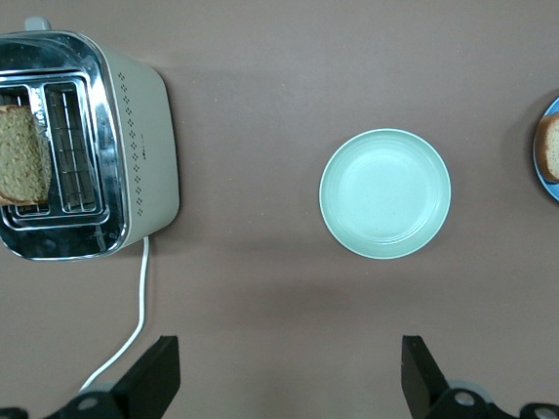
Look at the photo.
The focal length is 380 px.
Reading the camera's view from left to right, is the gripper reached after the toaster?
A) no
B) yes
B
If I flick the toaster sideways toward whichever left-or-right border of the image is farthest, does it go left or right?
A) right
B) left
A
